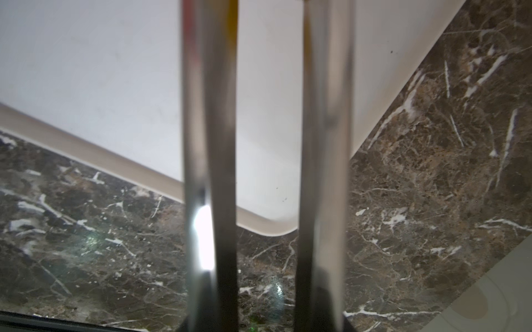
[request] Is the gripper's aim off the white tray located at (91, 57) by no more than 2 inches? (yes/no)
[reply] no
[request] In the approach direction, what's the distance between the fingertips and the white tray located at (91, 57)? (Unit: inches) A rough figure will do. Just the number.
[reply] 3
